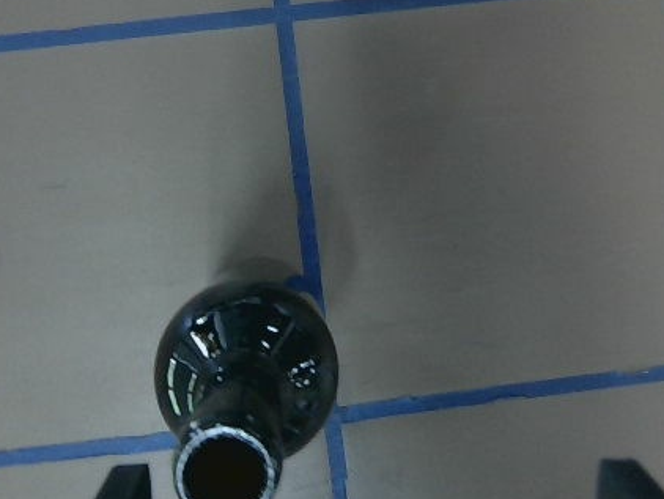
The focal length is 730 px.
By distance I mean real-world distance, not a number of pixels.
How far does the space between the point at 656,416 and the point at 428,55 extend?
0.26 meters

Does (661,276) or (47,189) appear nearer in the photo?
(47,189)

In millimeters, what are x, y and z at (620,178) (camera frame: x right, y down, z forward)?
(174, -43, 443)

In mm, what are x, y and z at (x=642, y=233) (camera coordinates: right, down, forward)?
(188, -10, 446)

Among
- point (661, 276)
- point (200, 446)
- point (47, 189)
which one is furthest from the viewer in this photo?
point (661, 276)

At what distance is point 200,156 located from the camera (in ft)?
1.39

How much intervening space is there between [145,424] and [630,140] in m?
0.34

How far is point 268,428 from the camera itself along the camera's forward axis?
20.0cm

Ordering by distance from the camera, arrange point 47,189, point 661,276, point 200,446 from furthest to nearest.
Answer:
point 661,276 > point 47,189 > point 200,446

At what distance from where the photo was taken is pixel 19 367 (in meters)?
0.43

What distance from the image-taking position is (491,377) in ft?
1.46

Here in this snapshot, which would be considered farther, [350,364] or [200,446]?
[350,364]

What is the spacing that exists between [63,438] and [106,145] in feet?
0.57

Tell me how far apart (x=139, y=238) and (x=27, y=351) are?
9.3 cm

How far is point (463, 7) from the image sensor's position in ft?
1.41

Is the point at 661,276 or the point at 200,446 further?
the point at 661,276

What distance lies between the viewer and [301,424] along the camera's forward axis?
276 millimetres

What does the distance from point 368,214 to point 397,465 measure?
151 millimetres

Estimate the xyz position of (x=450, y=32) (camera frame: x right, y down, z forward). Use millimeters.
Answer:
(71, -129, 429)

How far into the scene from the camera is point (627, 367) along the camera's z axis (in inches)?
17.76

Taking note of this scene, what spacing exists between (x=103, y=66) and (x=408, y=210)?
0.20 meters

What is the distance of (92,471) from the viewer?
17.03 inches

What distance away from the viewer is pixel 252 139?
425 mm
